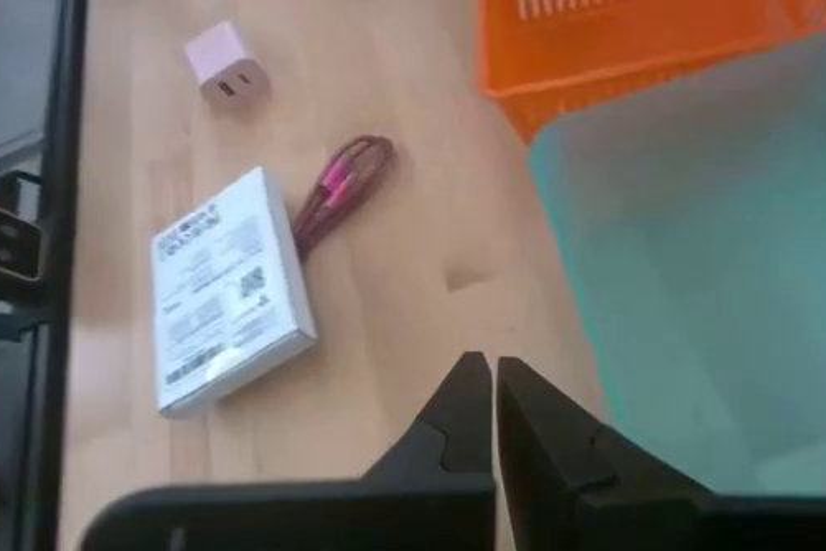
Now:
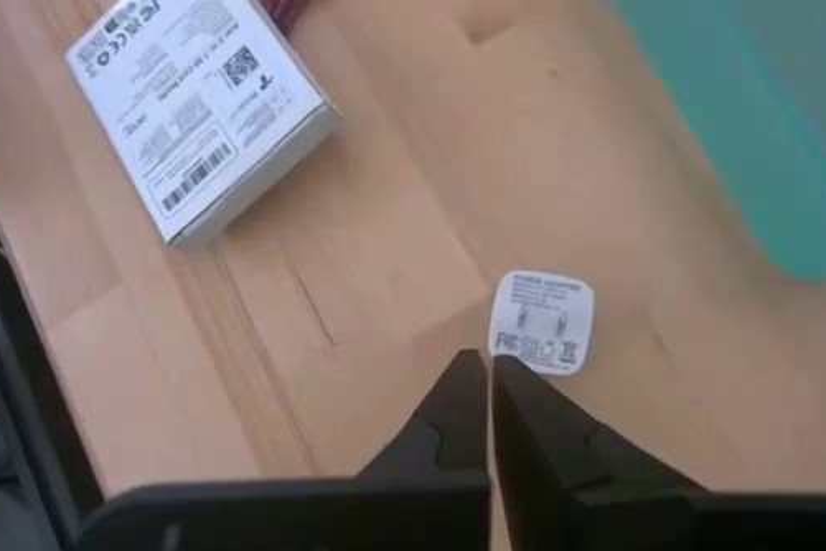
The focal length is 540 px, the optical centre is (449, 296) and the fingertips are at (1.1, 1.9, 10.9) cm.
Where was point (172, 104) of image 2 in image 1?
[199, 299]
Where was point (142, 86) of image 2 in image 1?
[186, 279]
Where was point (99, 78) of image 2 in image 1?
[164, 264]
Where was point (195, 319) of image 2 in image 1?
[171, 472]
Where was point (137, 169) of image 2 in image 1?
[163, 342]
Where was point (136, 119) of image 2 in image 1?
[173, 303]
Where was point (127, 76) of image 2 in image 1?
[180, 268]
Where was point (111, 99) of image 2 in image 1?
[165, 283]
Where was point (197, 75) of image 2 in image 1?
[222, 281]
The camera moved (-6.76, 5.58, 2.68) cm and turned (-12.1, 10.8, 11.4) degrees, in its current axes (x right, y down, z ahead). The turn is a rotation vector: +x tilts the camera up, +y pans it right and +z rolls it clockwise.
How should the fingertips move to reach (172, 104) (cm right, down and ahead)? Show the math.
Same point in image 1: (199, 299)
Lens distortion: small
Corrected for the turn = (199, 299) rotated by (12.1, -10.8, -11.4) degrees = (52, 245)
Shift in y = 245 − 104 = 141 px
Pixels from centre = 245 − 296 = -51 px
Depth = (focal length × move down − pixels from centre × move ahead) ÷ shift = (540 × 5.58 − (-51) × 2.68) ÷ 141 = (3013.2 − (-136.68)) ÷ 141 = 3149.88 ÷ 141 = 22.3 cm
Right of the camera ≈ -11.6 cm
Down from the camera ≈ -8.0 cm
Offset = (right, down, depth) − fingertips = (-11.6, -8.0, 22.3) − (1.1, 1.9, 10.9) = (-12.7, -9.9, 11.4) cm
Between the fingers? no
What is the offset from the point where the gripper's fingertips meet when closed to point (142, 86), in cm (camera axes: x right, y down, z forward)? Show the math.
Same point in image 1: (186, 279)
Lens distortion: small
Corrected for the turn = (186, 279) rotated by (12.1, -10.8, -11.4) degrees = (29, 226)
Shift in y = 226 − 86 = 140 px
Pixels from centre = 226 − 296 = -70 px
Depth = (focal length × move down − pixels from centre × move ahead) ÷ shift = (540 × 5.58 − (-70) × 2.68) ÷ 140 = (3013.2 − (-187.6)) ÷ 140 = 3200.8 ÷ 140 = 22.9 cm
Right of the camera ≈ -13.2 cm
Down from the camera ≈ -9.0 cm
Offset = (right, down, depth) − fingertips = (-13.2, -9.0, 22.9) − (1.1, 1.9, 10.9) = (-14.3, -10.9, 12.0) cm
Between the fingers? no
